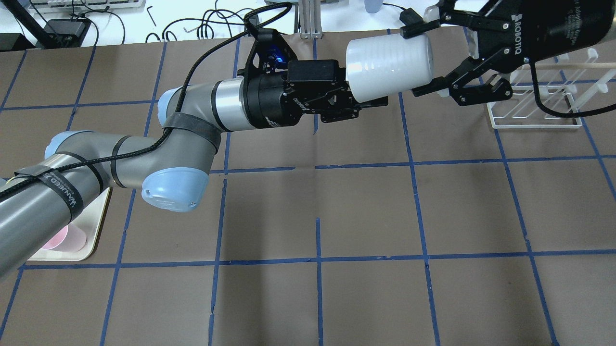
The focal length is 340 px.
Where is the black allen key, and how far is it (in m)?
(147, 9), 1.290 m
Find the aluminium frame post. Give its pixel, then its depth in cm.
(310, 13), 97.9 cm
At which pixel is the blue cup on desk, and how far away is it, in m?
(372, 6), 1.190 m
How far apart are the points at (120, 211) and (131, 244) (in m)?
0.100
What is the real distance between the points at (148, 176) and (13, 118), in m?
0.903
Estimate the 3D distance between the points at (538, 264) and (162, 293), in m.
0.856
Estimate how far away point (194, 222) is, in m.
0.838
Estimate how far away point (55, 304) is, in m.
0.777
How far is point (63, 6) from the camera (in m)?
1.293
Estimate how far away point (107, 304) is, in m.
0.769
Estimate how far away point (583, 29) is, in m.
0.316
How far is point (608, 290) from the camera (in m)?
0.726
